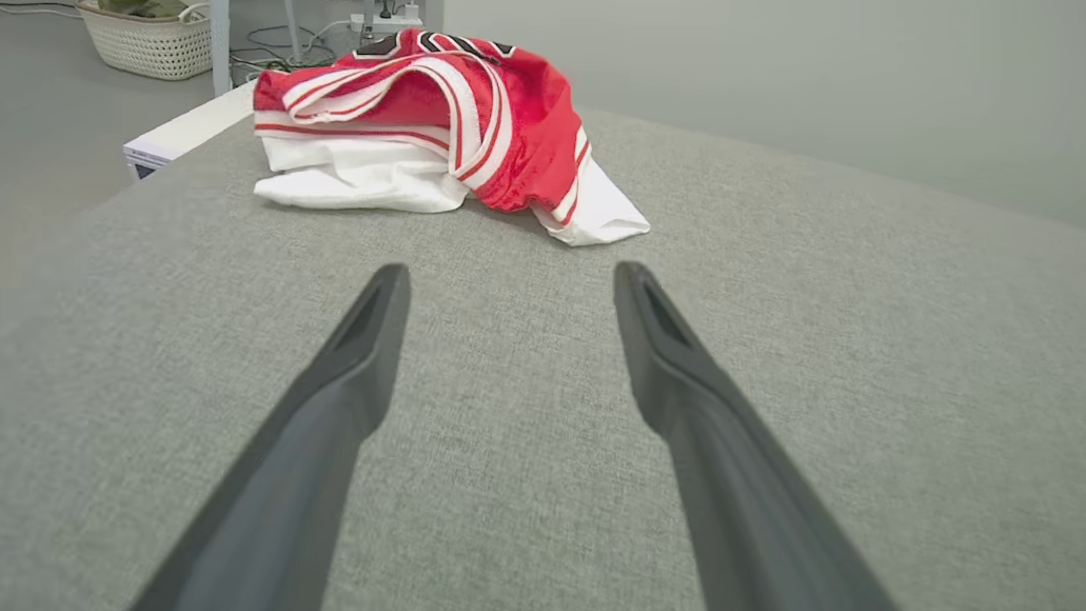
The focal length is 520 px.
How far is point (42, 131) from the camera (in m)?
1.031
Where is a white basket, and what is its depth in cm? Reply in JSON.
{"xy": [158, 48], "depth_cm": 114.6}
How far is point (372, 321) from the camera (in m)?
0.087
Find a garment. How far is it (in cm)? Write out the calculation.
Position in the image: (434, 119)
Opposite edges: (254, 103), (590, 150)
Size in pixels = √((590 − 254)² + (150 − 103)²) = 339 px
True size ≈ 21.2 cm
Depth = focal length × true size / size in pixels = 520 × 21.2 / 339 = 32.5 cm
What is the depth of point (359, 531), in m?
0.174
